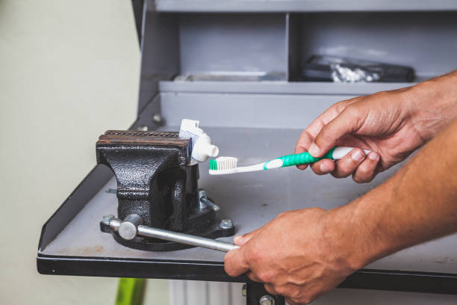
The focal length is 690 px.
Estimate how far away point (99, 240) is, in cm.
77.7
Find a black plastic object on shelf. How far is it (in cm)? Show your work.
Position in the image: (352, 70)
Edge pixels: (303, 69), (414, 73)
Span in pixels = √((414 − 303)² + (73 − 69)²) = 111 px
Physical span ≈ 18.5 cm
Depth = focal length × physical span / span in pixels = 690 × 18.5 / 111 = 115.0 cm
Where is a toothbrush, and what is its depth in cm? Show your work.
Position in the image: (276, 162)
Edge pixels: (209, 170), (370, 150)
Span in pixels = √((370 − 209)² + (170 − 150)²) = 162 px
Physical span ≈ 18.7 cm
Depth = focal length × physical span / span in pixels = 690 × 18.7 / 162 = 79.6 cm
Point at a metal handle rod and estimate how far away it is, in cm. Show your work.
Position in the image: (185, 238)
Edge pixels: (138, 229), (238, 247)
Span in pixels = √((238 − 138)² + (247 − 229)²) = 102 px
Physical span ≈ 10.4 cm
Depth = focal length × physical span / span in pixels = 690 × 10.4 / 102 = 70.4 cm
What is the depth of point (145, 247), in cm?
74.9
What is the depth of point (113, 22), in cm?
133.2
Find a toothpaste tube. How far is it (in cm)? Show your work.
Position in the image: (198, 140)
Edge pixels: (183, 119), (208, 157)
Span in pixels = √((208 − 183)² + (157 − 119)²) = 45 px
Physical span ≈ 4.9 cm
Depth = focal length × physical span / span in pixels = 690 × 4.9 / 45 = 75.1 cm
